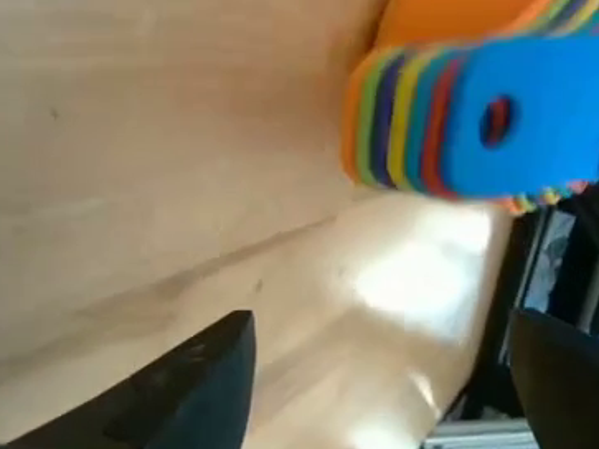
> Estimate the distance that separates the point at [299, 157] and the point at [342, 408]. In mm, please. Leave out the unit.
137
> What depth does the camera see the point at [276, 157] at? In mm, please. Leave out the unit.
145
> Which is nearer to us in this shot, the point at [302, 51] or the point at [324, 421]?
point at [302, 51]
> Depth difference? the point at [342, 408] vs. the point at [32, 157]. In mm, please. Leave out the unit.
151
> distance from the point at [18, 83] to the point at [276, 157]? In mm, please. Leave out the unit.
71
